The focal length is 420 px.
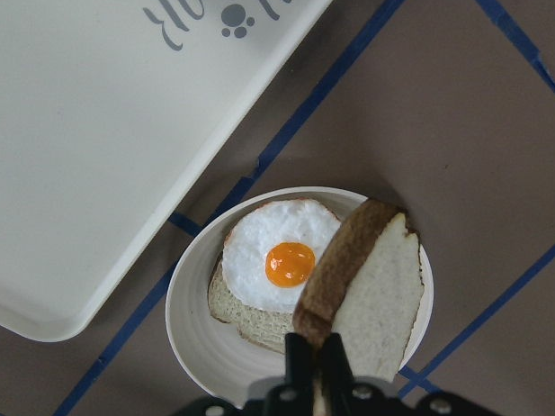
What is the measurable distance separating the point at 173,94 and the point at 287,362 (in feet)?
0.63

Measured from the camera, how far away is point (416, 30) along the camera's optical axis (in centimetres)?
26.8

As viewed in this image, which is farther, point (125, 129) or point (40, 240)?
point (40, 240)

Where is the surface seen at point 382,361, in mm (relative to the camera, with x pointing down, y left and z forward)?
(80, -55, 218)

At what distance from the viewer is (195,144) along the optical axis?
0.912 ft

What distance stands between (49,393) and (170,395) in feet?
0.32

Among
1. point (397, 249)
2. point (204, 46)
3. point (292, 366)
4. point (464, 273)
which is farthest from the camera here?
point (464, 273)

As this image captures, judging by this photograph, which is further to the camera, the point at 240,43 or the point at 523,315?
the point at 523,315

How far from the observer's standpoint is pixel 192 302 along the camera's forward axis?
0.31 metres

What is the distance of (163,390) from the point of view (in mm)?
352

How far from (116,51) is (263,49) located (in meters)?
0.09

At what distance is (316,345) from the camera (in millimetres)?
148

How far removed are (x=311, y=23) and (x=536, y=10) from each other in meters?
0.15

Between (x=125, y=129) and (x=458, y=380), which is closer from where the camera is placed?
(x=125, y=129)

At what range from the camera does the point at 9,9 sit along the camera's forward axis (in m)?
0.24

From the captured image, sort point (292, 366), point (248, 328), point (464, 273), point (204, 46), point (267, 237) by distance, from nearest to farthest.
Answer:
point (292, 366) → point (204, 46) → point (267, 237) → point (248, 328) → point (464, 273)

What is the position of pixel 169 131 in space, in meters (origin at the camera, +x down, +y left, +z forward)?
(-0.050, 0.070, 0.274)

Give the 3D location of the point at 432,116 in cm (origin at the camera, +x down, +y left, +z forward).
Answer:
(-6.3, -10.7, 29.0)

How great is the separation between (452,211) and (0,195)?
1.053ft

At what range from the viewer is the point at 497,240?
0.33 metres

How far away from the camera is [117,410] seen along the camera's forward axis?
0.36 meters

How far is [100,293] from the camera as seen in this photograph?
0.31 meters

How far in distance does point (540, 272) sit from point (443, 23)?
0.723 ft
